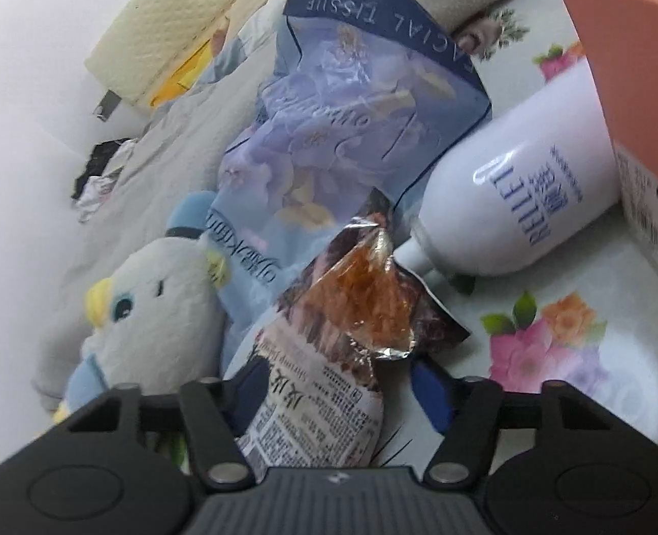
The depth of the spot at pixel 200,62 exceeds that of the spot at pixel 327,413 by 42.9 inches.
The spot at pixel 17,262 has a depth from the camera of 43.1 inches.
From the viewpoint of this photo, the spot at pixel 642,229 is 4.4 inches away.
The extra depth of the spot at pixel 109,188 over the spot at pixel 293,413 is 52.2 inches.
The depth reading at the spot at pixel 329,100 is 7.5 inches.
